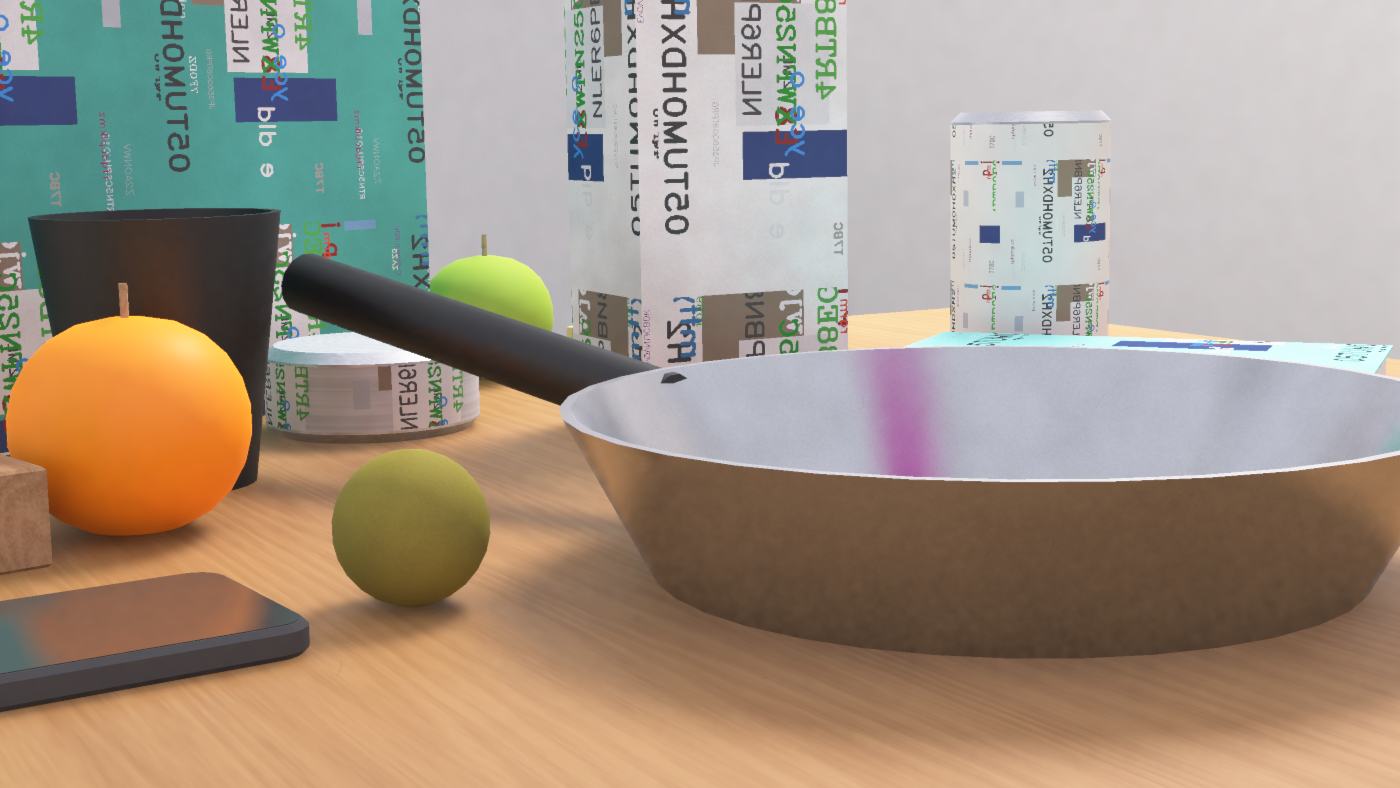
<question>What's the camera depth reading for the ball at [410, 527] in centimetres?</question>
<answer>Maybe 46.4 cm.</answer>
<question>Give the depth of the point at [1274, 227] relative to the camera. (Unit: centimetres)</question>
<answer>Estimated at 332.1 cm.</answer>
<question>Depth reading at the can at [1030, 222] in centimetres?</question>
<answer>It's 77.0 cm away.</answer>
<question>What depth would a depth sensor at the camera report for the point at [1106, 615] in centimetres?</question>
<answer>Around 42.1 cm.</answer>
<question>Say the depth of the pan at [956, 532]. (Unit: centimetres)</question>
<answer>Its depth is about 41.0 cm.</answer>
